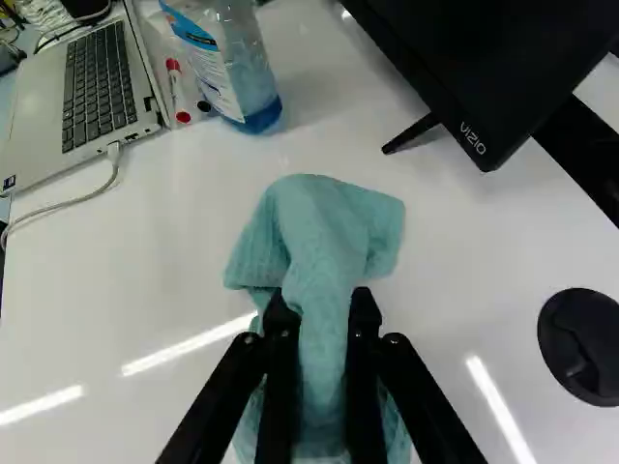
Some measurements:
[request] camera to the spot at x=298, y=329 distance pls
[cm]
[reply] 11.6 cm
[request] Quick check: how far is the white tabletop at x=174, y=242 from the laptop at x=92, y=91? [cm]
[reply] 28.8 cm
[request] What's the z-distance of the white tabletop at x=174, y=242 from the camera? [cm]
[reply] 23.7 cm
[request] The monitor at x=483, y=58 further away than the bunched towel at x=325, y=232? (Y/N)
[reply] Y
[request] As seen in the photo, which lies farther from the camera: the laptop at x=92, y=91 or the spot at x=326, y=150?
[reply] the laptop at x=92, y=91
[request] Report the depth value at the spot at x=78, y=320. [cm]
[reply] 21.5 cm
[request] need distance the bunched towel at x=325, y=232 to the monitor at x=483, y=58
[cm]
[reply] 16.7 cm
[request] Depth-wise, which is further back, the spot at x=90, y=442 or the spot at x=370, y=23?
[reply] the spot at x=370, y=23
